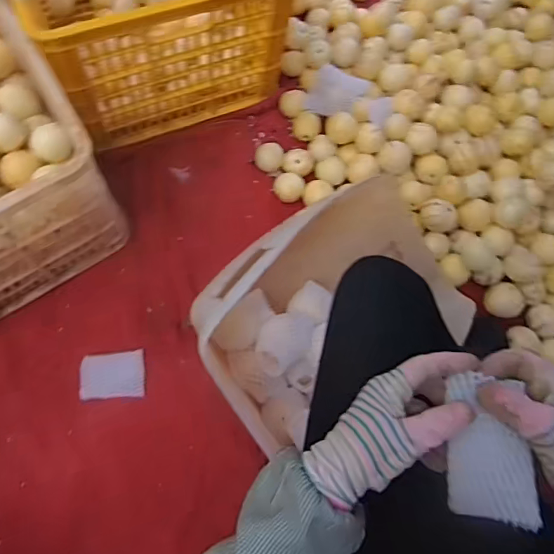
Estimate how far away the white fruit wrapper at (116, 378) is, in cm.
78.9
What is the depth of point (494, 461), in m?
0.358
